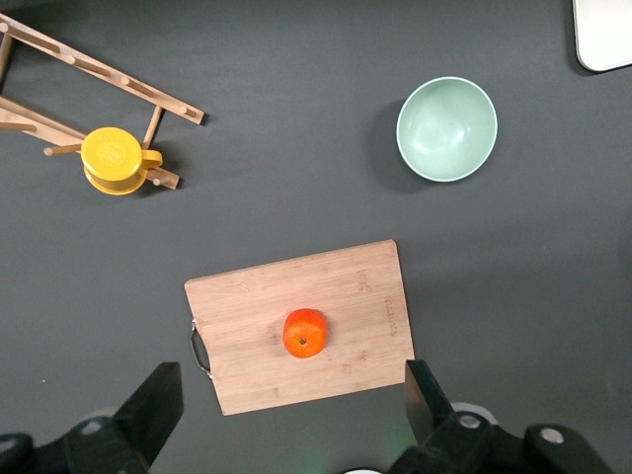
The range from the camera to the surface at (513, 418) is 66 cm.
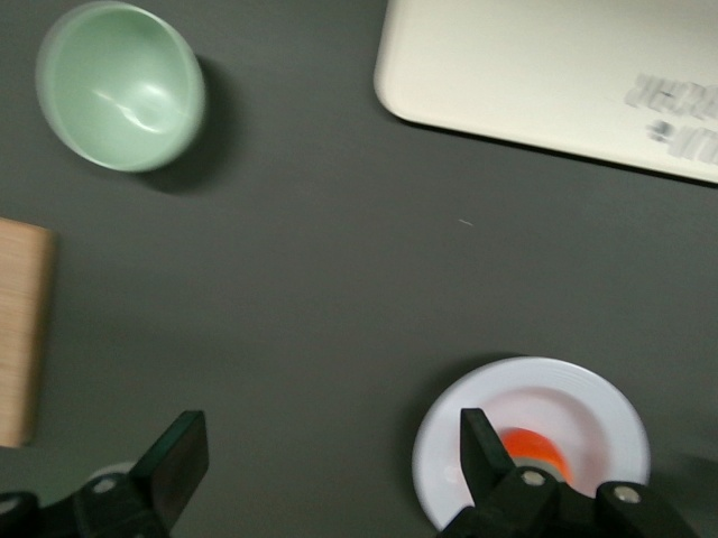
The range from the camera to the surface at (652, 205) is 42 cm.
